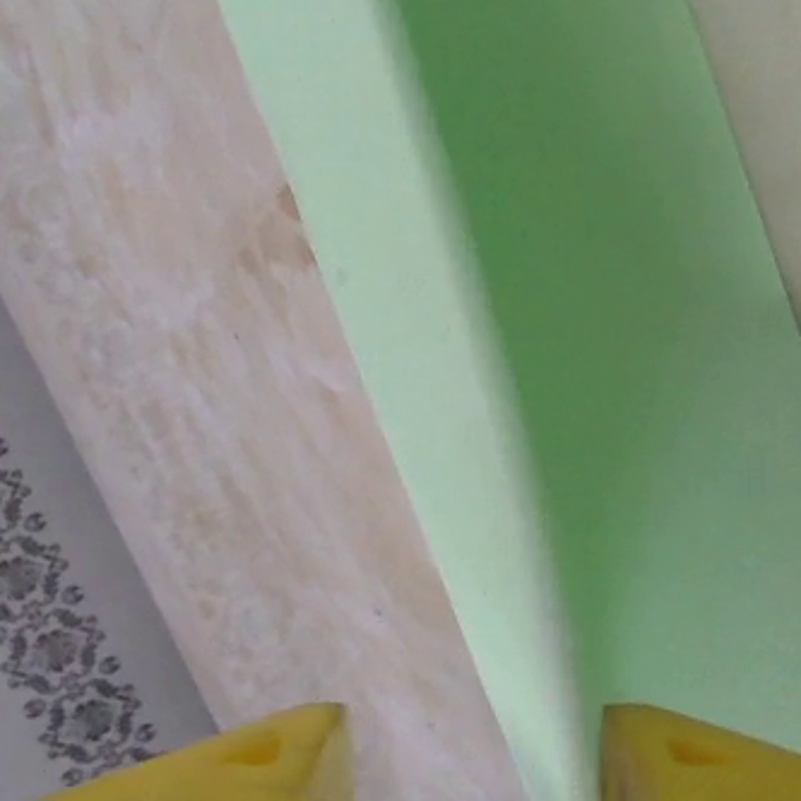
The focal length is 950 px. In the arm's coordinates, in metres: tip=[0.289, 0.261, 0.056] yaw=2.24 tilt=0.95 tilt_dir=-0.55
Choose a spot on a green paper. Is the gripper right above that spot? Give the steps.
Green paper: pixel (465, 34)
Going straight down, the gripper lands at: (739, 558)
Error right in the picture ~ -0.054 m
Error up in the picture ~ 0.045 m
Picture right, in the arm's axes = (cos(yaw), sin(yaw)) = (cos(2.24), sin(2.24)) = (-0.620, 0.784)
Picture up, in the arm's axes = (-sin(yaw), cos(yaw)) = (-0.784, -0.620)
Move = error right * picture right + error up * picture up = -0.054 * (-0.620, 0.784) + 0.045 * (-0.784, -0.620) = (-0.002, -0.070) m
Goal = tip + move = (0.289, 0.261) + (-0.002, -0.070) = (0.287, 0.191) m
Length of the move = sqrt((-0.002)**2 + (-0.070)**2) = 0.070 m
Lined up (within 0.02 m)? 0.070 >= 0.02, so no
